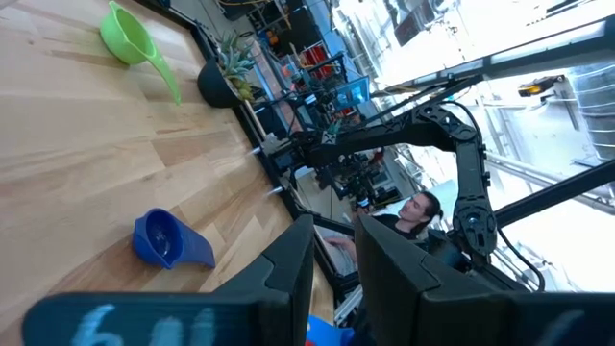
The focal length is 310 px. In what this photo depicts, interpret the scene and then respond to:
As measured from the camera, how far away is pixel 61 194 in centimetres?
23.6

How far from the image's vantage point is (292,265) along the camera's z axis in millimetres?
68

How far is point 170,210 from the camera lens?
1.142 feet

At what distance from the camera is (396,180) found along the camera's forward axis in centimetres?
445.4

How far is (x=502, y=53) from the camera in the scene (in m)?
2.546

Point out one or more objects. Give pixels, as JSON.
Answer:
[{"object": "person", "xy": [419, 210]}]

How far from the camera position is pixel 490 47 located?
3.126 meters

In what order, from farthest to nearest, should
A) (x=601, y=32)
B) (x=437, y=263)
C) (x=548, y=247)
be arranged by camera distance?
(x=548, y=247), (x=601, y=32), (x=437, y=263)

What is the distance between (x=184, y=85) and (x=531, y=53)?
2562 millimetres

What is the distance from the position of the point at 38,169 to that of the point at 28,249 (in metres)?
0.064

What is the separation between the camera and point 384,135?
0.664 m

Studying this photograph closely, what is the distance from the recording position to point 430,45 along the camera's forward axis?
4265mm

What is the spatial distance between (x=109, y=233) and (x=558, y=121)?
13.039ft

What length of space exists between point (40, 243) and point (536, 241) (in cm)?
474.5

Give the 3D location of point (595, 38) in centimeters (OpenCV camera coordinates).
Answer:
(160.1, -76.6, 173.0)

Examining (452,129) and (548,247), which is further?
(548,247)

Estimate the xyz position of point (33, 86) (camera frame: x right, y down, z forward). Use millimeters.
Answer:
(-230, -74, 257)

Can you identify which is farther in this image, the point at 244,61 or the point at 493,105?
the point at 493,105
